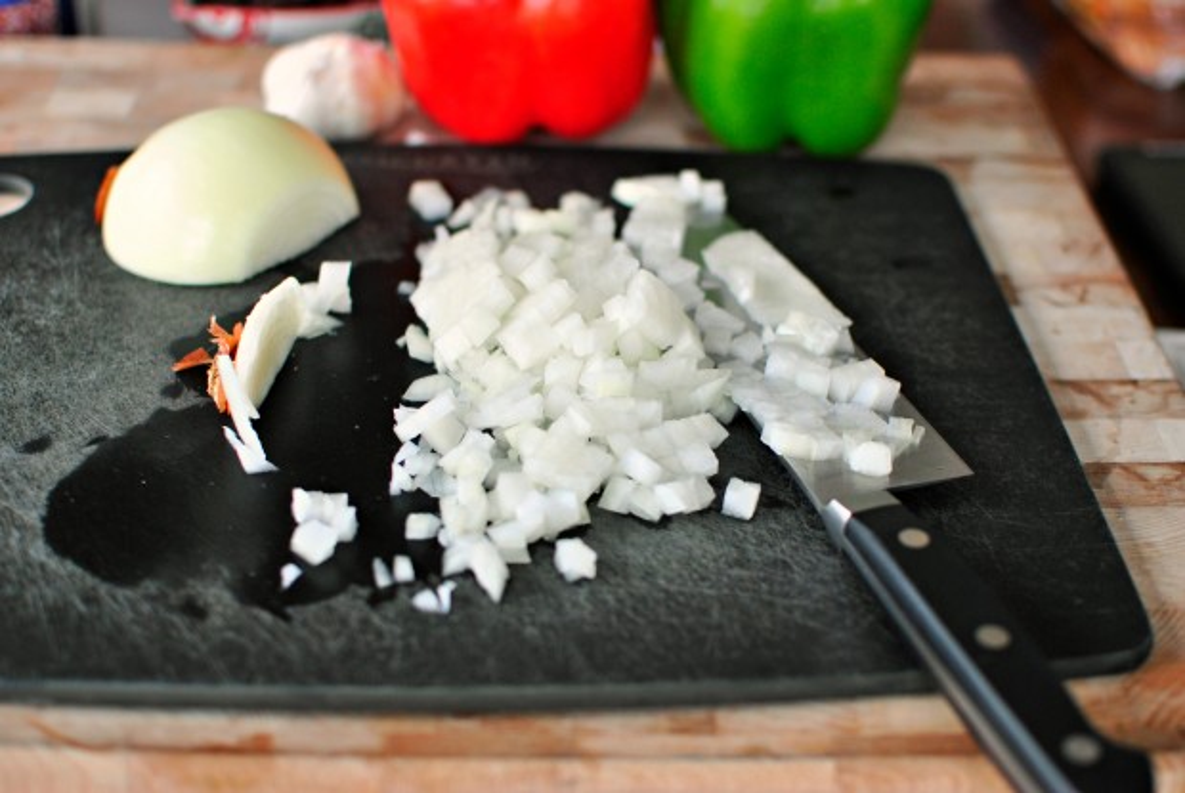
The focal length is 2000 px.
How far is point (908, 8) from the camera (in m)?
0.77
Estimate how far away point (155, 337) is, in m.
0.67
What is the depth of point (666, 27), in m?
0.82
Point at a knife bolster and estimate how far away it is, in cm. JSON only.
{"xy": [851, 509], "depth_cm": 58.4}
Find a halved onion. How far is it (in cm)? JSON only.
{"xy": [224, 197], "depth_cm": 69.1}
